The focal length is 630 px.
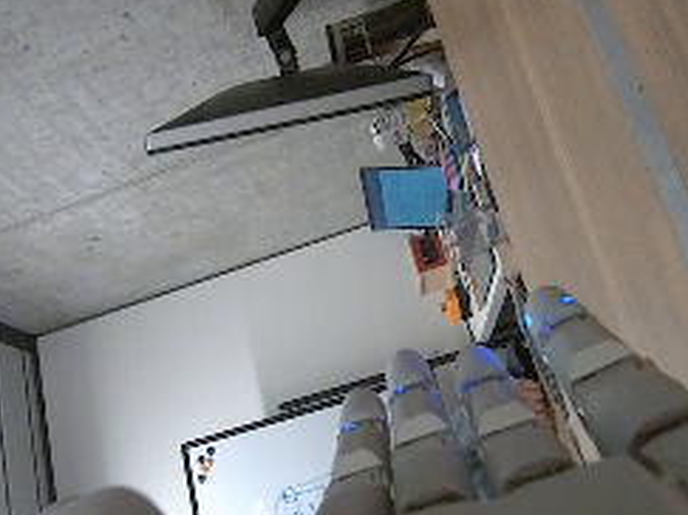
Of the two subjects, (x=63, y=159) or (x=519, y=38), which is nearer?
(x=519, y=38)

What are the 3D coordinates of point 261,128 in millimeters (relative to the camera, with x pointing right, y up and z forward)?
(-113, 151, 844)

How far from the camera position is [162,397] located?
8.277ft

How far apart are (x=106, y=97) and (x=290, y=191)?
775 mm

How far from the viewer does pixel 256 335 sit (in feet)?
8.42

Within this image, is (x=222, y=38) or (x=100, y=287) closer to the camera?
(x=222, y=38)

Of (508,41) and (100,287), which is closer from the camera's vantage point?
(508,41)

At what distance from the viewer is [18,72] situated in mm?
1378

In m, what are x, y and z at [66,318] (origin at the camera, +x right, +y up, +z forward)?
(-1.181, -0.238, 2.517)

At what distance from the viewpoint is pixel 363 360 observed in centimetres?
250.9

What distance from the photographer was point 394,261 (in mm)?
2604

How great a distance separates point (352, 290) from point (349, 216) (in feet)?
0.94

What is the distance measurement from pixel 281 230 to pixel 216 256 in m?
0.27

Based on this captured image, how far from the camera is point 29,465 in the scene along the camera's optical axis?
2324mm

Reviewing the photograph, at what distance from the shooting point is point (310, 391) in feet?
8.16

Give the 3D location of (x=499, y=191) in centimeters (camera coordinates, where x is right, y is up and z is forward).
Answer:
(12.9, 4.9, 57.6)

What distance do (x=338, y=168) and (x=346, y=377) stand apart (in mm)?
788

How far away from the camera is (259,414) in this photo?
2.48 meters

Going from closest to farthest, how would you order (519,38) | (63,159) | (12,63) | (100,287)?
1. (519,38)
2. (12,63)
3. (63,159)
4. (100,287)

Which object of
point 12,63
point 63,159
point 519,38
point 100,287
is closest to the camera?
point 519,38

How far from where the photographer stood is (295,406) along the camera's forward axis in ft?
7.31

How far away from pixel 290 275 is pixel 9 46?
4.835 ft

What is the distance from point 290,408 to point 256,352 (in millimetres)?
314
